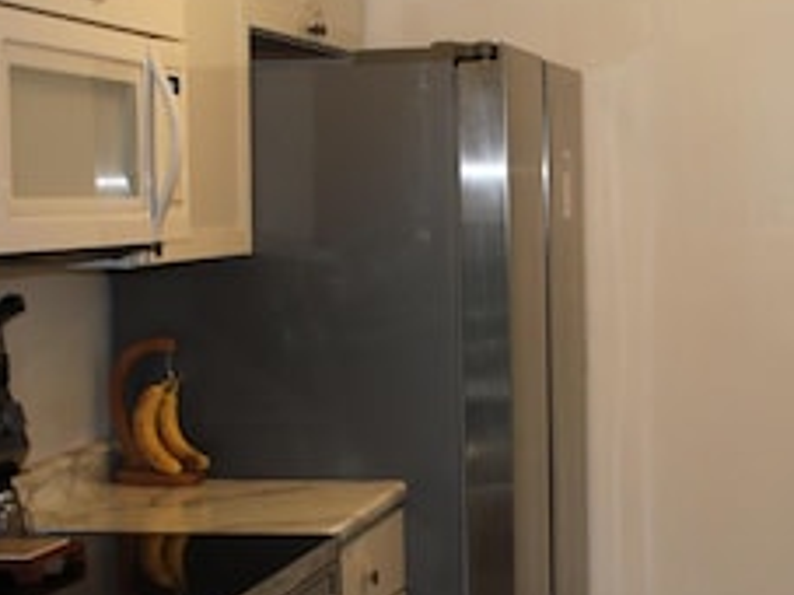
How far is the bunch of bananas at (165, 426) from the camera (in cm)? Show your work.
Endpoints: (148, 384), (187, 479)
Real size: about 20.7 cm
Size in the image = sqrt((187 - 148)^2 + (479 - 384)^2) = 103 px
Focal length: about 1830 px
Distance = focal length * real size / size in the image = 1830 * 20.7 / 103 = 367.8 cm
